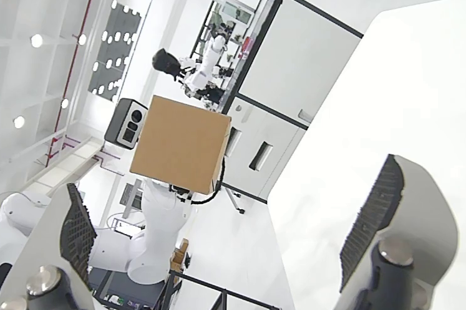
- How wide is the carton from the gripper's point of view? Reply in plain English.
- Somewhere near 84mm.
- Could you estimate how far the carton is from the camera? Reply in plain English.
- About 289mm from the camera.
